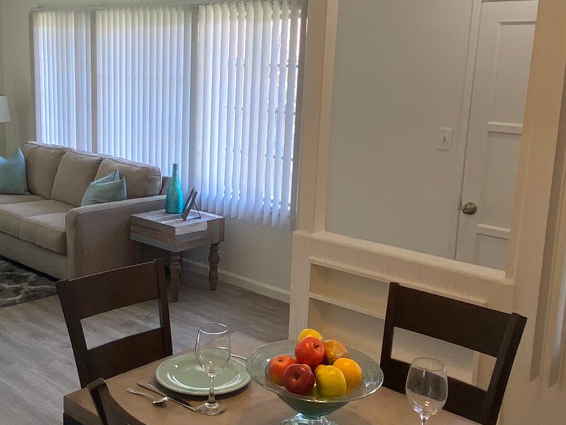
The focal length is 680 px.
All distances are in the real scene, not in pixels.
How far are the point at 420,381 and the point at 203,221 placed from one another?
340 cm

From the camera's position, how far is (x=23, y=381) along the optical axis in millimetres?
3483

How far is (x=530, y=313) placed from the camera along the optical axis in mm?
2590

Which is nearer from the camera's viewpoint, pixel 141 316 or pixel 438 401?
pixel 438 401

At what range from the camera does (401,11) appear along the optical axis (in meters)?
4.15

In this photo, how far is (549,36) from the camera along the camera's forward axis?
2483 mm

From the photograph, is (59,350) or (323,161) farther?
(59,350)

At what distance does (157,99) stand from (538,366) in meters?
3.85

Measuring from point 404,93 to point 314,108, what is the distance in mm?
1317

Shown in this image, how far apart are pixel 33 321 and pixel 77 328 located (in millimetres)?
2504

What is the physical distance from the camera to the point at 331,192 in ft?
15.3

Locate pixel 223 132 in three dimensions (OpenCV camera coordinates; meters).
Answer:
(-0.46, -0.61, 5.13)

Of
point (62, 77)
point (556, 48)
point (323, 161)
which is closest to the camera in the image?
point (556, 48)

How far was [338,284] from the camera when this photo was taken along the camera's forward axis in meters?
3.16

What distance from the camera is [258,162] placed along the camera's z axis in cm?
494

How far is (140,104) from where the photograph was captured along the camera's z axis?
5733 millimetres

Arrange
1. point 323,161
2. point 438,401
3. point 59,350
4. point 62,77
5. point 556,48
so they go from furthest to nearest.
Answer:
1. point 62,77
2. point 59,350
3. point 323,161
4. point 556,48
5. point 438,401

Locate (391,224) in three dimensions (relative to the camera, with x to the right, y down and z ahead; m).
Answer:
(0.67, 0.07, 4.35)

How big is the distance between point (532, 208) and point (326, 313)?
105 cm

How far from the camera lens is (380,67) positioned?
14.1 ft

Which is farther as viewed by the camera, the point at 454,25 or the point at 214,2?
the point at 214,2

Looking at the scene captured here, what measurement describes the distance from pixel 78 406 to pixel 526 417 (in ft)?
5.81

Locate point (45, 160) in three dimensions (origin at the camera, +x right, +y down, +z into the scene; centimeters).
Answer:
(-217, -47, 597)
